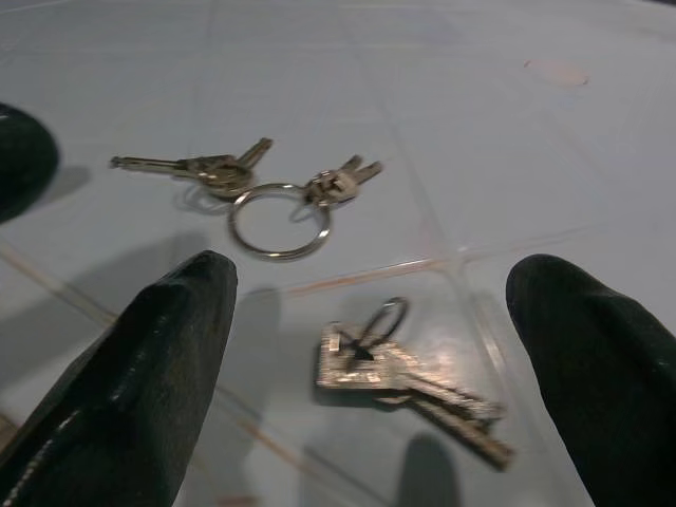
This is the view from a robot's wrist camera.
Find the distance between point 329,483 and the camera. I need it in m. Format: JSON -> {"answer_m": 0.107}
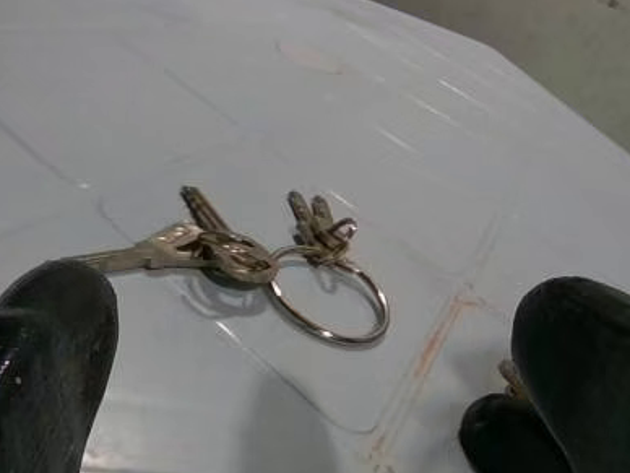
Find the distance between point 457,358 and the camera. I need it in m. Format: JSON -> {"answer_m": 0.201}
